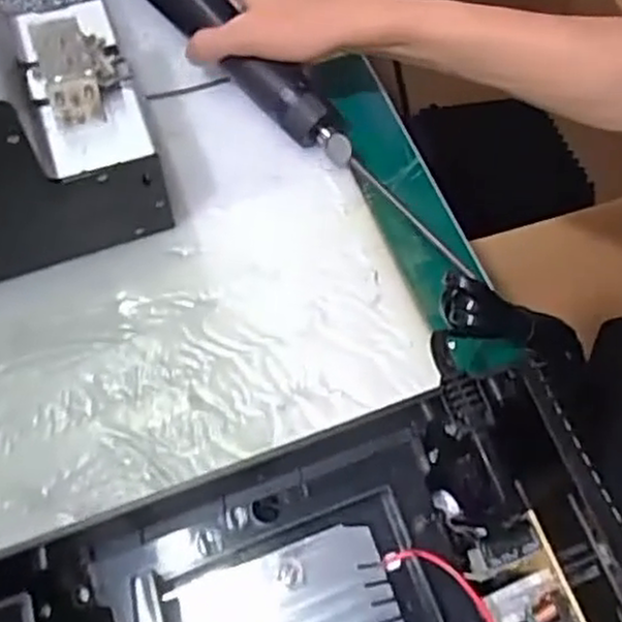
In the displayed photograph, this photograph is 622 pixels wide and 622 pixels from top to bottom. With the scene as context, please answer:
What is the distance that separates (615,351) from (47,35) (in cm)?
36.5

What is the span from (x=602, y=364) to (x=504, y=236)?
393mm

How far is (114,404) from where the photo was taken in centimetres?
41.8

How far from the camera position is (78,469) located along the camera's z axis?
405mm

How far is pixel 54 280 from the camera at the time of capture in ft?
1.47

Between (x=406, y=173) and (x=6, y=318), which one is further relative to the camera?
(x=406, y=173)

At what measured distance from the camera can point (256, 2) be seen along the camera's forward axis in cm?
44.8

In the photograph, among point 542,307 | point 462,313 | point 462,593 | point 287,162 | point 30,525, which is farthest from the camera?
point 542,307

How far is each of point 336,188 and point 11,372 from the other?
0.21 metres

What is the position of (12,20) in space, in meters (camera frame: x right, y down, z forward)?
(-0.171, -0.169, 0.434)

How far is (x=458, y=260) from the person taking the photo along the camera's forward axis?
45.8 centimetres

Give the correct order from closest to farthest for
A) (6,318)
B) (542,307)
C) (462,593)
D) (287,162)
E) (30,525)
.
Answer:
(462,593) → (30,525) → (6,318) → (287,162) → (542,307)

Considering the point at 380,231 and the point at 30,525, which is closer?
the point at 30,525

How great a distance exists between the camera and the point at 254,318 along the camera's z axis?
0.44 metres

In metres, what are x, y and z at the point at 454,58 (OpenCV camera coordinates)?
(0.085, -0.149, 0.430)

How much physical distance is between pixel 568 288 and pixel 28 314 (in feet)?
1.89

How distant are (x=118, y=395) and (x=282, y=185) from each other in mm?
158

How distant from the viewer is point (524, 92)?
434 millimetres

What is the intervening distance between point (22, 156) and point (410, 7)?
229 millimetres

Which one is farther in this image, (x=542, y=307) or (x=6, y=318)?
(x=542, y=307)

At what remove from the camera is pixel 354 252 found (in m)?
0.46

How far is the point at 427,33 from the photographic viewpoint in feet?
1.40

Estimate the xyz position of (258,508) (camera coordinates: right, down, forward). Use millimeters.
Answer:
(-18, 71, 300)
